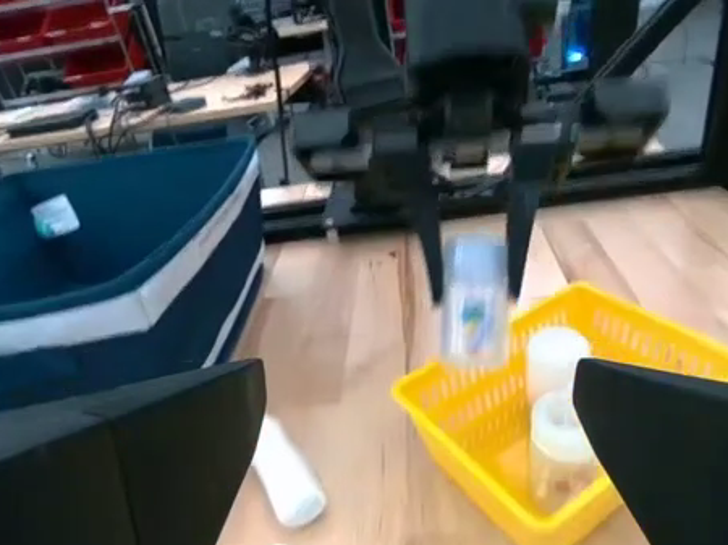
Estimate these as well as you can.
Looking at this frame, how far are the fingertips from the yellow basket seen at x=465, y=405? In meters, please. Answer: around 0.201 m
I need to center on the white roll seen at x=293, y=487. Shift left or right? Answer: left
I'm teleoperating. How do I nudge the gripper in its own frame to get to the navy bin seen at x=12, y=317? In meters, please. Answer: left by 0.210 m, down by 0.052 m, forward by 0.164 m
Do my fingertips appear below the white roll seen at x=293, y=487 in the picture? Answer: no
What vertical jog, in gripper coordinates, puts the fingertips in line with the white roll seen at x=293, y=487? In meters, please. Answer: down by 0.143 m
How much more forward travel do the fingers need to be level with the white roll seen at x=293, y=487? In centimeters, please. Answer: around 13.8 cm
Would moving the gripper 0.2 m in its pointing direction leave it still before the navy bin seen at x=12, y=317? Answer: no
